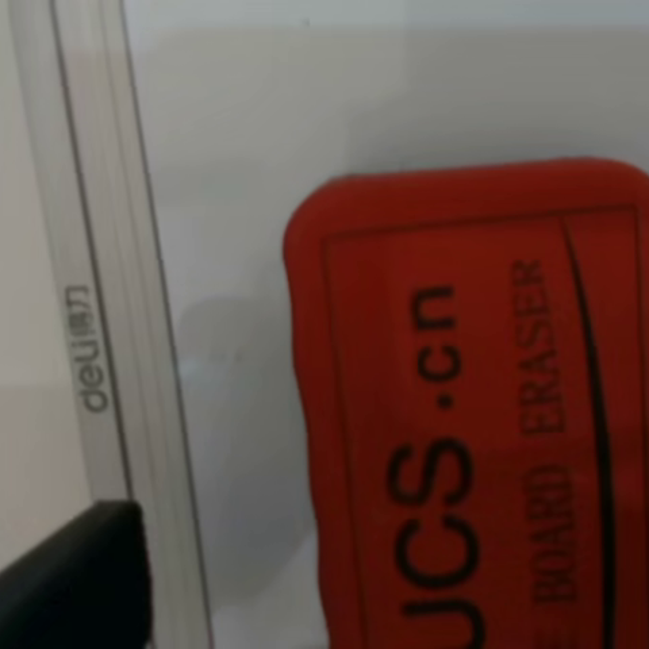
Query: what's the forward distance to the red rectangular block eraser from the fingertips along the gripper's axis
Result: ~0.6 cm.
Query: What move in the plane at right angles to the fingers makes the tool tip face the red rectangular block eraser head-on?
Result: Right: 0.6 cm, up: 1.8 cm.
